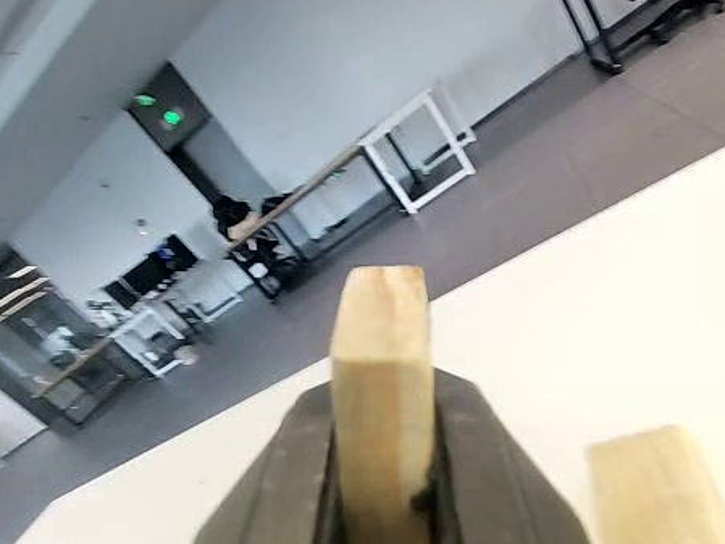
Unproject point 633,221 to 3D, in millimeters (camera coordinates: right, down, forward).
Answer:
(206, -38, 360)

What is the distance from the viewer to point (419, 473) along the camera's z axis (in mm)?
63

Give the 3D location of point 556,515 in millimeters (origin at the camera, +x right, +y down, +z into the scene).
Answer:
(24, 30, 56)

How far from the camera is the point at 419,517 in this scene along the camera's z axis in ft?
0.21

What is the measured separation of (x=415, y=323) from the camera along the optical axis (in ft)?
0.22

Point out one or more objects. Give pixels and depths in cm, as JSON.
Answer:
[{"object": "crossbar", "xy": [385, 389], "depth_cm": 6.2}]

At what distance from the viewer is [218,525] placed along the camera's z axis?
6.1cm

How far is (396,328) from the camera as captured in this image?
0.07 metres

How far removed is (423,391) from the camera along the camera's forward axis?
0.204ft

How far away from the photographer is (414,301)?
0.07 metres

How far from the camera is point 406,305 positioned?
7.0 cm

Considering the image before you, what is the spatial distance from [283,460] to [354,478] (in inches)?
0.40
